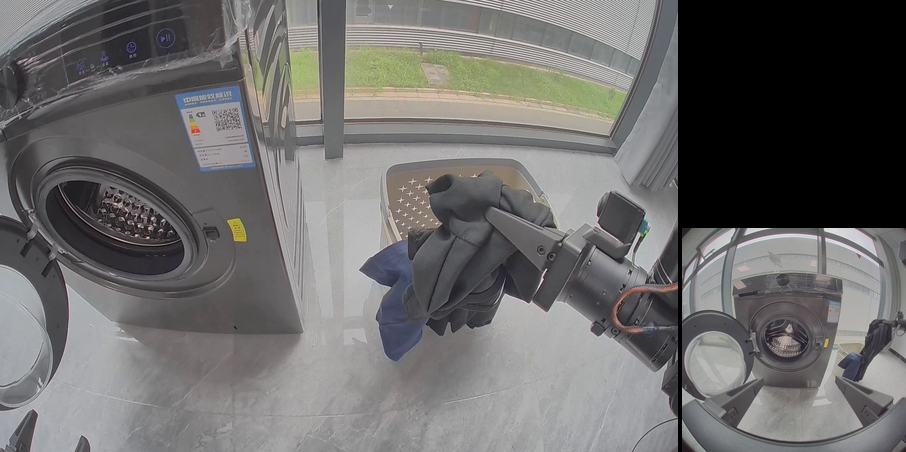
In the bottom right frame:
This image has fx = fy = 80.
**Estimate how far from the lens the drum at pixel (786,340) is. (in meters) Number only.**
0.750

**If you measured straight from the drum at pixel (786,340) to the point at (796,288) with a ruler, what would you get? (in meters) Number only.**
0.517

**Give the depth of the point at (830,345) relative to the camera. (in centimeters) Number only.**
42.4

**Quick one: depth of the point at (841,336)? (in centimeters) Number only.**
126.1

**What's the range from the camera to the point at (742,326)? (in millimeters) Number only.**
341

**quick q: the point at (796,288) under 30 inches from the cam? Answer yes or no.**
Yes

